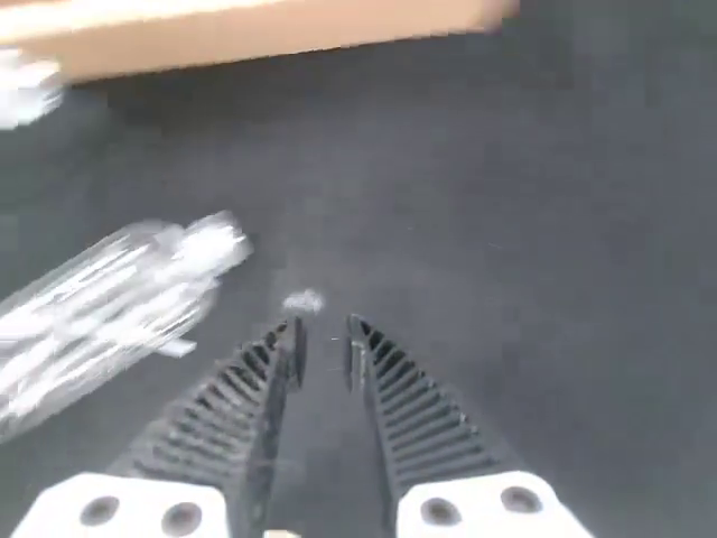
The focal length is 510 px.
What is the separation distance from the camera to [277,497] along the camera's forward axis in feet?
0.69

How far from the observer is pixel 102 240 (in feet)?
0.63

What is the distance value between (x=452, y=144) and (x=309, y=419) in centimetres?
12.2

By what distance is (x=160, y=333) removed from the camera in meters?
0.20

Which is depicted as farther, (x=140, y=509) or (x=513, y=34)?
(x=513, y=34)

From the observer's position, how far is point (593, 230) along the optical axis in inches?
7.76

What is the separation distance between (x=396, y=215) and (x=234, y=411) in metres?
0.12

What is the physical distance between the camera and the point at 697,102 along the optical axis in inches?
7.50

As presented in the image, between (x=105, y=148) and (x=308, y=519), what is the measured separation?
0.550ft

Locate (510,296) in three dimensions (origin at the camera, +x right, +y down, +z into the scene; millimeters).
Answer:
(62, 13, 201)

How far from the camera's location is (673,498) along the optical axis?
0.22 meters

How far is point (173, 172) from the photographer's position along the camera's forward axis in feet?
0.62

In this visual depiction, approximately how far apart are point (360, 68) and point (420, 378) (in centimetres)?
12.5

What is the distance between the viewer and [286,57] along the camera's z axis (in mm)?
185

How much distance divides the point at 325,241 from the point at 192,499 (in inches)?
5.08

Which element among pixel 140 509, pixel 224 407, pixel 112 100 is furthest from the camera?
pixel 112 100

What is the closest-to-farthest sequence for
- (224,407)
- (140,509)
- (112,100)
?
(140,509) → (224,407) → (112,100)

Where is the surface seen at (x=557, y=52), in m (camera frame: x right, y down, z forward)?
(0.075, -0.077, 0.187)

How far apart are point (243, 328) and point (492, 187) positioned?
0.11 meters

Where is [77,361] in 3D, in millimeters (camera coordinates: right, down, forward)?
(-107, 39, 200)

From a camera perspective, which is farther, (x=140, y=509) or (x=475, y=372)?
(x=475, y=372)

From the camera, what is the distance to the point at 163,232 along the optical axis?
0.19m

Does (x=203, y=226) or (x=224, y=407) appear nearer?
(x=224, y=407)
